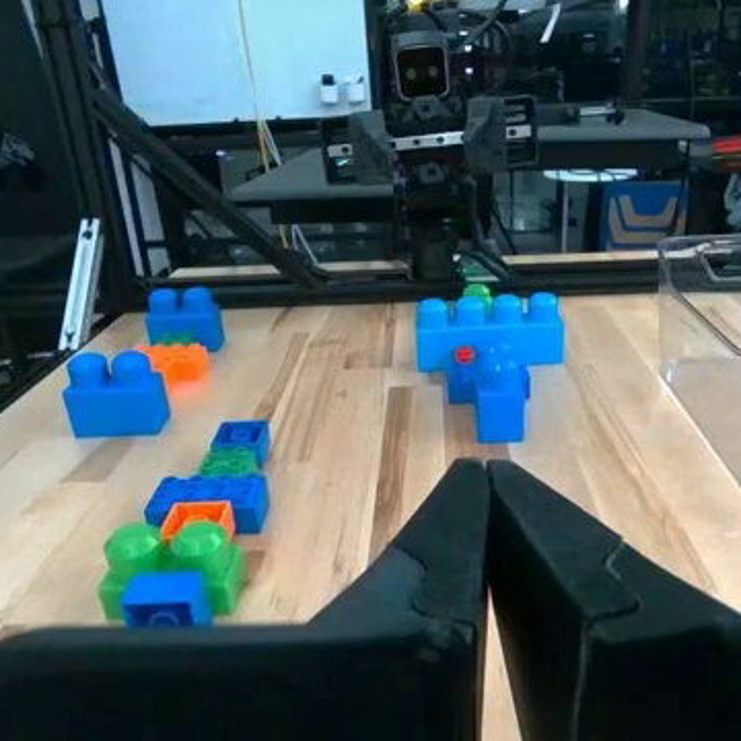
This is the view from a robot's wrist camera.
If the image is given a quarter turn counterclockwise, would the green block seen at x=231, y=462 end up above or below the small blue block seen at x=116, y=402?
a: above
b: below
a
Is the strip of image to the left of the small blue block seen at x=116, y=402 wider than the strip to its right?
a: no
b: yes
a
